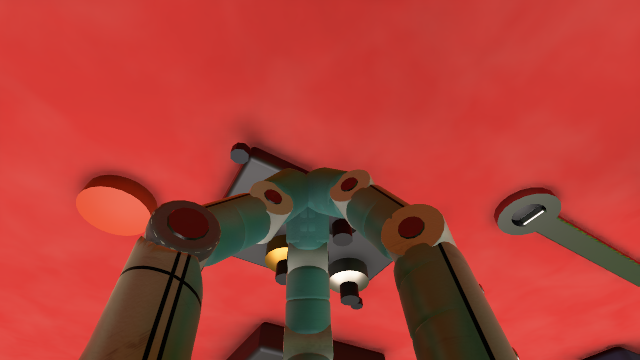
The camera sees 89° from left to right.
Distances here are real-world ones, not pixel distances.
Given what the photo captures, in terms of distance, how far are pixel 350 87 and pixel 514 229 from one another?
0.516 feet

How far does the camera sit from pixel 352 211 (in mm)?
91

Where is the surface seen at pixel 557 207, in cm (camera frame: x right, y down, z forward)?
(15.6, 1.8, 21.5)

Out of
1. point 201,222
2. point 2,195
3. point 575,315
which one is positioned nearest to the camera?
point 201,222

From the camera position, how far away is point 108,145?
0.188 meters

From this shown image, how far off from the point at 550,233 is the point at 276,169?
19.8 centimetres

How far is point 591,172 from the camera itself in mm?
204

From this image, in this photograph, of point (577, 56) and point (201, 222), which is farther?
point (577, 56)

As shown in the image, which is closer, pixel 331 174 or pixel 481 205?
pixel 331 174

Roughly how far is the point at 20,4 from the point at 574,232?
0.340 m

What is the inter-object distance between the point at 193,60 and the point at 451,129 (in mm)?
140

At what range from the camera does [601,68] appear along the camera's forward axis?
162 millimetres

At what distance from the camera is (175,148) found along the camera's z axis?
0.622 feet

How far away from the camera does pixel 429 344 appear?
55mm

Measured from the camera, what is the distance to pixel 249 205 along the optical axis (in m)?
0.086

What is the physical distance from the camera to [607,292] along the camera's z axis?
0.960ft

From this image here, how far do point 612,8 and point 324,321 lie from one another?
180mm

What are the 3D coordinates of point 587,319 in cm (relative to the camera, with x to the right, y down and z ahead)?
(26.4, 13.7, 32.4)

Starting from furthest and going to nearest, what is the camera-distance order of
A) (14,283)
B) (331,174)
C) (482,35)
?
(14,283)
(482,35)
(331,174)

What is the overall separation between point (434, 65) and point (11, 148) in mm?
238

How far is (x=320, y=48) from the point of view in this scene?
0.155 metres

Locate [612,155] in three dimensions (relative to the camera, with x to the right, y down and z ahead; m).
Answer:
(0.175, -0.015, 0.196)
